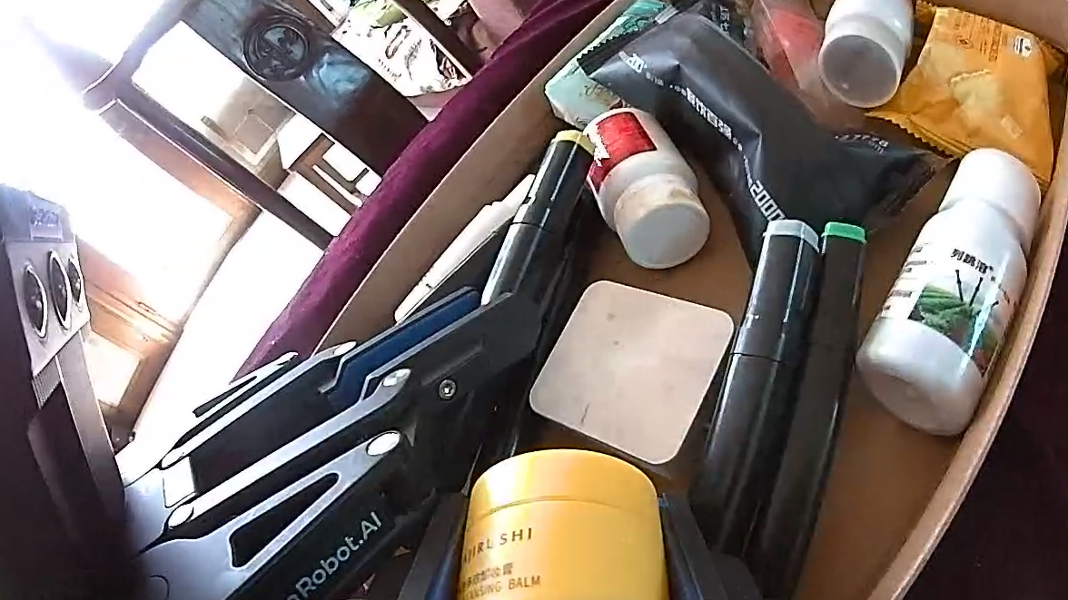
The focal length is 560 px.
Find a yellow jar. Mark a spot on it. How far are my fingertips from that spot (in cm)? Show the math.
Where the fingertips would meet: at (562, 526), depth ≈ 12.9 cm
Yellow jar: at (564, 571), depth ≈ 8.7 cm
Forward = object depth − fingertip depth = 8.7 − 12.9 = -4.2 cm
Right of the fingertips ≈ 0.0 cm
Down from the fingertips ≈ -0.4 cm
Distance = √(forward² + right² + down²) = √((-4.2)² + 0.0² + (-0.4)²) = 4.2 cm
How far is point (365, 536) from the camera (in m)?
0.10
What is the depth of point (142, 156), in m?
1.97
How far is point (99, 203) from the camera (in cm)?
190.6
